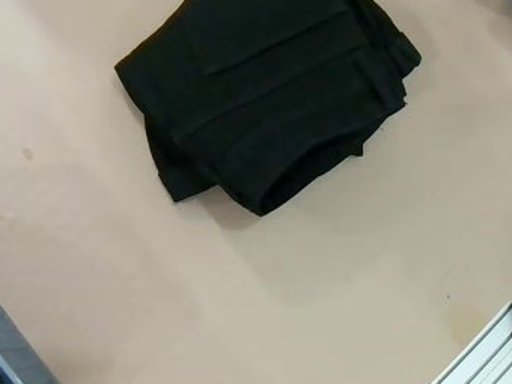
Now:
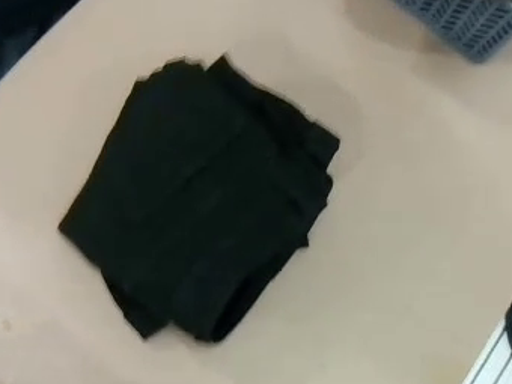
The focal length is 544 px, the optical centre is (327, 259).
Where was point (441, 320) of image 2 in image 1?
[471, 264]
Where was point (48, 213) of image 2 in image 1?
[107, 52]
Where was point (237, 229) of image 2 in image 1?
[312, 101]
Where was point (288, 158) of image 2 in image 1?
[375, 53]
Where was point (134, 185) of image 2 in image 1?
[213, 39]
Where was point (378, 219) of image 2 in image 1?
[431, 150]
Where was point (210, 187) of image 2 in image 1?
[292, 57]
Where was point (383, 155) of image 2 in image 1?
[447, 93]
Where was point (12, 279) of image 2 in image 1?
[47, 111]
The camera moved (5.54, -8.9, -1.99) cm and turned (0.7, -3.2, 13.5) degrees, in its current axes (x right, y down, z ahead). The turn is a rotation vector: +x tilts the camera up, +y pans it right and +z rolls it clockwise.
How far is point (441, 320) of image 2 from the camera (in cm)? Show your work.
In image 1: (471, 264)
Lens distortion: small
Without the rotation = (471, 264) rotated by (-0.7, 3.2, -13.5) degrees = (502, 233)
Disparity in y = 233 - 320 = -87 px
Pixels from centre = 233 - 259 = -26 px
Depth = (focal length * move down - pixels from centre * move ahead) / disparity = (544 * (-8.9) - (-26) * (-1.99)) / (-87) = (-4841.6 - 51.74) / (-87) = -4893.34 / (-87) = 56.2 cm
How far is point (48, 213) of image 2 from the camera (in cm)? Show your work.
In image 1: (107, 52)
Lens distortion: too large to triangulate
Depth ≈ 49.2 cm
